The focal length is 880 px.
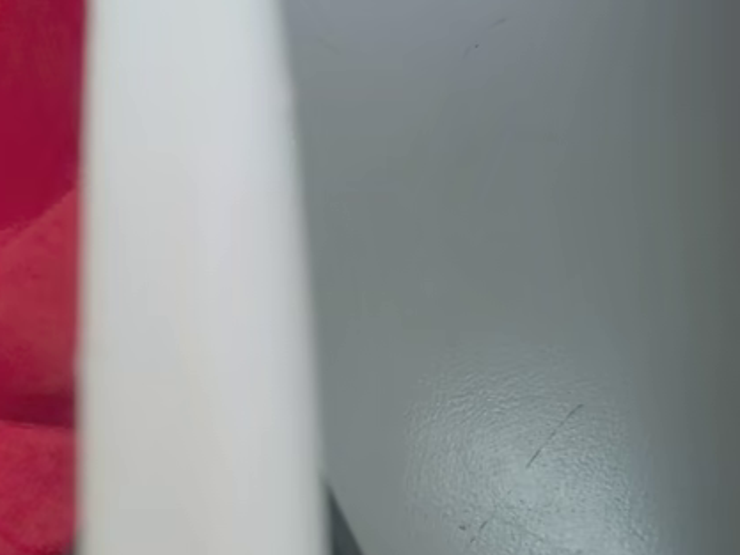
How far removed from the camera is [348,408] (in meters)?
0.340

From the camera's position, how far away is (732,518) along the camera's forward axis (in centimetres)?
33.0

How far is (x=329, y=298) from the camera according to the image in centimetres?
34.5

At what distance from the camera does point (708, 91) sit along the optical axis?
0.361 metres

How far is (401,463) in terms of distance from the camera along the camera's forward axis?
33.9 centimetres

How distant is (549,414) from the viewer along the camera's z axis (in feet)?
1.115

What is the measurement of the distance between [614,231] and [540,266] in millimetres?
29

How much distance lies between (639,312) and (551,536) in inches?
3.44

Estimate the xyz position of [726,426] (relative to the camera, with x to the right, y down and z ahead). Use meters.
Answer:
(0.123, 0.054, 0.335)

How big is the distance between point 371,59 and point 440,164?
50 mm

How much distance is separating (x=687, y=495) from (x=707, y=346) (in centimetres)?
5.3

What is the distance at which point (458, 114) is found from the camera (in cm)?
36.1

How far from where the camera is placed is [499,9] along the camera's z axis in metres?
0.371

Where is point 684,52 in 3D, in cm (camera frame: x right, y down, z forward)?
(11.3, -8.2, 36.5)

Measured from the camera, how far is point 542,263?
350mm

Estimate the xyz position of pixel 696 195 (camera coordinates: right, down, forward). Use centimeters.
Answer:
(11.5, -2.8, 35.2)

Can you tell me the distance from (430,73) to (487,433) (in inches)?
5.56
